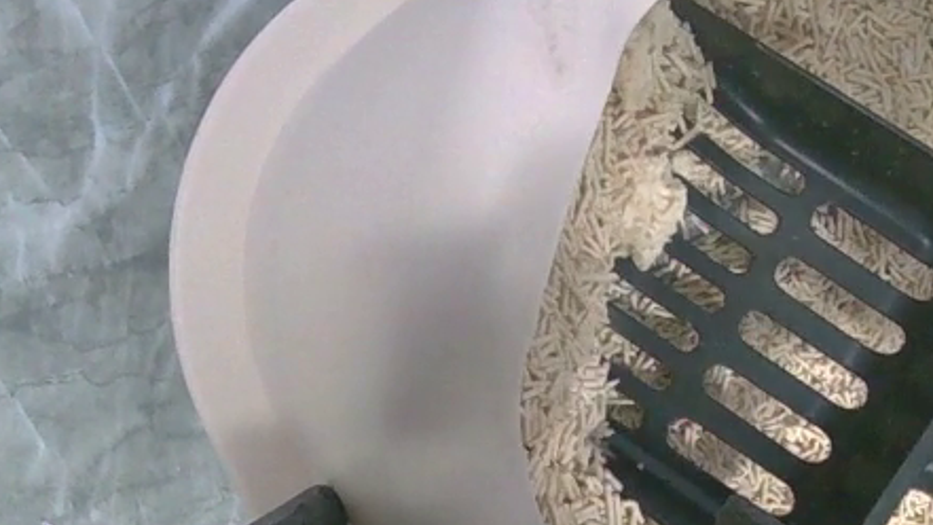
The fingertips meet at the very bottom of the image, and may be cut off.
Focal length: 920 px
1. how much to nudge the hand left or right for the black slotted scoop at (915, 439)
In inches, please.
3.2 in right.
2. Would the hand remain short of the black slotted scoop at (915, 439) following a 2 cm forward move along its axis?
Yes.
